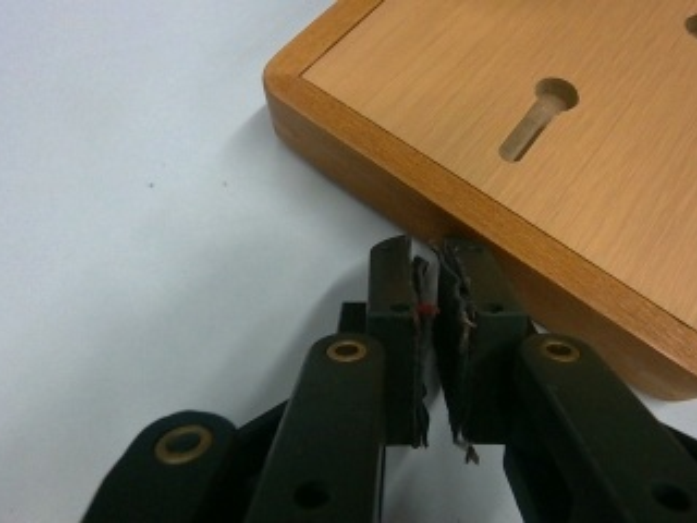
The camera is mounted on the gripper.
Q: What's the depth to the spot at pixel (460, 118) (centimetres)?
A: about 10.6 centimetres
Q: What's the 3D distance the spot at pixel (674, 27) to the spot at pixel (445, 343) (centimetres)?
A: about 10.4 centimetres
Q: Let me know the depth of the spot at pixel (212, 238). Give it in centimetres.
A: about 12.1 centimetres
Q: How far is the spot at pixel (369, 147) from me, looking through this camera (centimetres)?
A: about 10.4 centimetres
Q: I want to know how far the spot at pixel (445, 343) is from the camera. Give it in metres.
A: about 0.082 metres
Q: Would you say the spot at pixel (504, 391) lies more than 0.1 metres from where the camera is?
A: no
